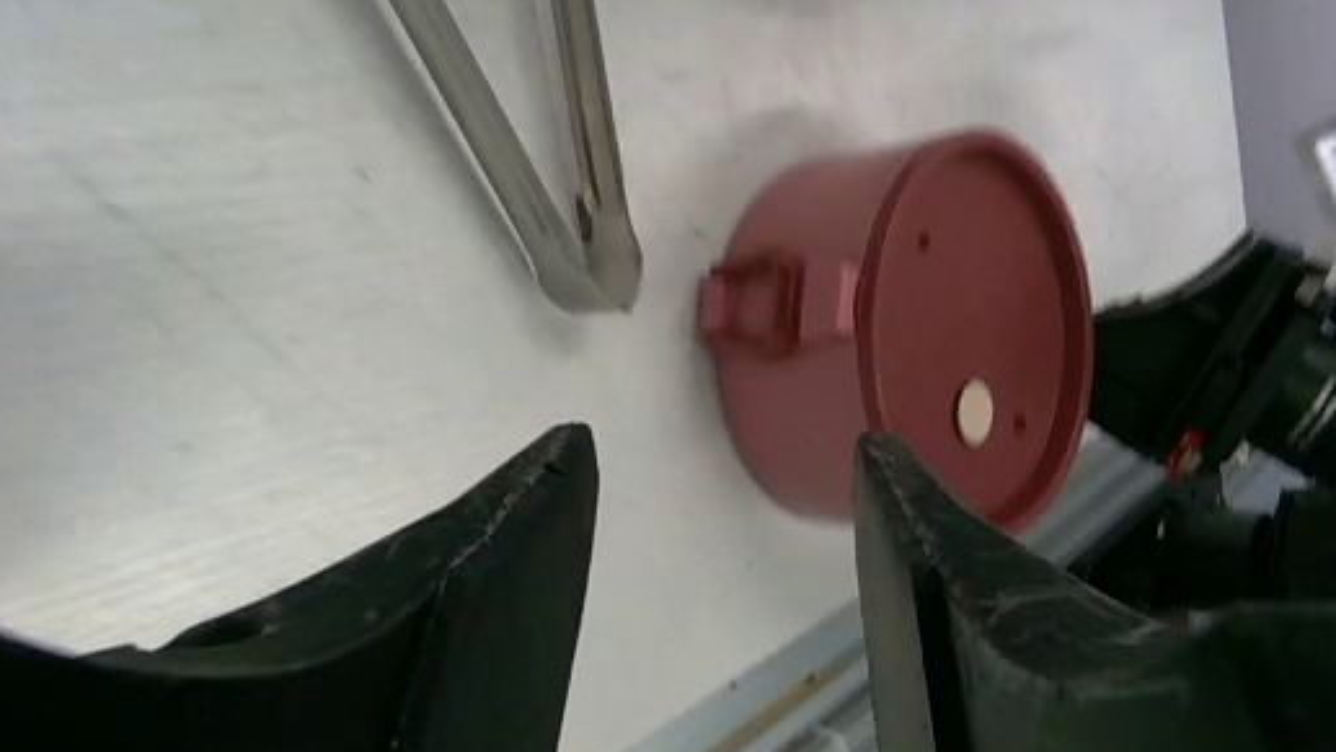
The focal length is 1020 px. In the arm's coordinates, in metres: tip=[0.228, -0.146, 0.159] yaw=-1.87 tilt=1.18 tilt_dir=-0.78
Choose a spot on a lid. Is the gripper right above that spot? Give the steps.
Lid: at (975, 316)
Where the gripper would land: (294, 436)
Offset right in the picture ≈ 0.214 m
Offset up in the picture ≈ 0.041 m
Picture right, in the arm's axes = (cos(yaw), sin(yaw)) = (cos(-1.87), sin(-1.87)) = (-0.295, -0.956)
Picture up, in the arm's axes = (-sin(yaw), cos(yaw)) = (0.956, -0.295)
Move = offset right * picture right + offset up * picture up = 0.214 * (-0.295, -0.956) + 0.041 * (0.956, -0.295) = (-0.024, -0.217) m
Target = tip + move = (0.228, -0.146) + (-0.024, -0.217) = (0.204, -0.363) m
Length of the move = sqrt((-0.024)^2 + (-0.217)^2) = 0.218 m
Lined up (within 0.02 m)? 0.218 >= 0.02, so no
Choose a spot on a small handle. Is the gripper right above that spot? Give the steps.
Small handle: at (773, 303)
Where the gripper would land: (294, 436)
Offset right in the picture ≈ 0.129 m
Offset up in the picture ≈ 0.041 m
Picture right, in the arm's axes = (cos(yaw), sin(yaw)) = (cos(-1.87), sin(-1.87)) = (-0.295, -0.956)
Picture up, in the arm's axes = (-sin(yaw), cos(yaw)) = (0.956, -0.295)
Move = offset right * picture right + offset up * picture up = 0.129 * (-0.295, -0.956) + 0.041 * (0.956, -0.295) = (0.001, -0.135) m
Target = tip + move = (0.228, -0.146) + (0.001, -0.135) = (0.229, -0.281) m
Length of the move = sqrt(0.001^2 + (-0.135)^2) = 0.135 m
Lined up (within 0.02 m)? 0.135 >= 0.02, so no
